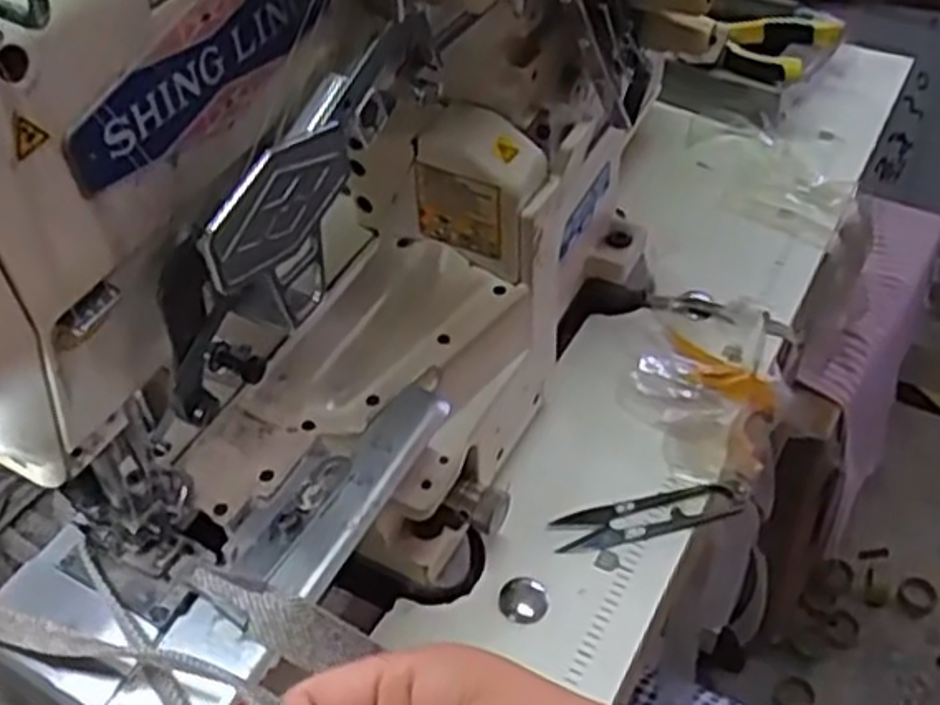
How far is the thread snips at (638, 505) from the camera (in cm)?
50.3
